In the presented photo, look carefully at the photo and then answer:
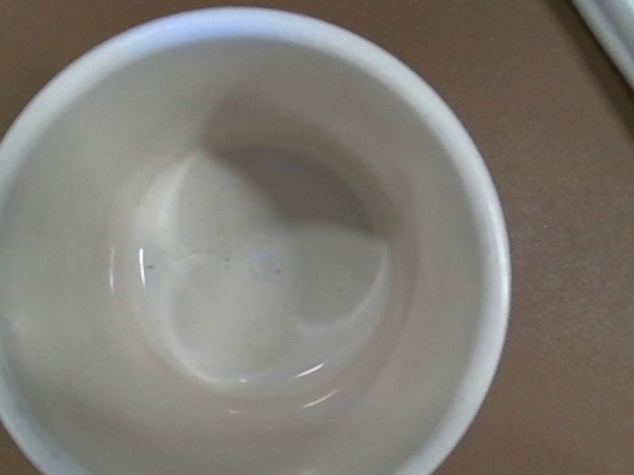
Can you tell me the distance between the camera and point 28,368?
0.326 ft

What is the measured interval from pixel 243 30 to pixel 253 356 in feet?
0.286

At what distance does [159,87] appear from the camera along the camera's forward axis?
0.113m

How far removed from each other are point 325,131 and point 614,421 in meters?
0.162

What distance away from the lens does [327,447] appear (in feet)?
0.394

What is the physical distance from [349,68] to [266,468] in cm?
8.1

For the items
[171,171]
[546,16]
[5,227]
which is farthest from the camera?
[546,16]

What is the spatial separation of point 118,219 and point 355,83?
2.73 inches

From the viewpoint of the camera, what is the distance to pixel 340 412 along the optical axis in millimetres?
133

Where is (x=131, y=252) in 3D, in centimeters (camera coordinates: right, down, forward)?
(-4.8, 0.4, 14.6)

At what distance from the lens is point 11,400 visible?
9.2cm

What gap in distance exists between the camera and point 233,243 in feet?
0.513

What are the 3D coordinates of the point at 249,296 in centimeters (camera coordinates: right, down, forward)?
(-1.9, 1.6, 15.6)

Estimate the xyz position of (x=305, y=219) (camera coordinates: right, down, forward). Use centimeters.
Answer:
(-0.3, -0.5, 15.8)

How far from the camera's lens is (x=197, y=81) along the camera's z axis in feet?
0.380

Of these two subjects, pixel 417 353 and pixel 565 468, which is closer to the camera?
pixel 417 353

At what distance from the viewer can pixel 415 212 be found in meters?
0.131

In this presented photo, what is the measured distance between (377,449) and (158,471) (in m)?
0.042

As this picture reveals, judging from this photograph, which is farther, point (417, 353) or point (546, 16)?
point (546, 16)

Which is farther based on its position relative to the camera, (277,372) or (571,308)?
(571,308)

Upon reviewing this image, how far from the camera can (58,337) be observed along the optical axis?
0.369 feet

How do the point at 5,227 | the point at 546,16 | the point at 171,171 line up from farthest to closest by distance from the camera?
the point at 546,16 → the point at 171,171 → the point at 5,227

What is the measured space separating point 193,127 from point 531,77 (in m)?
0.131
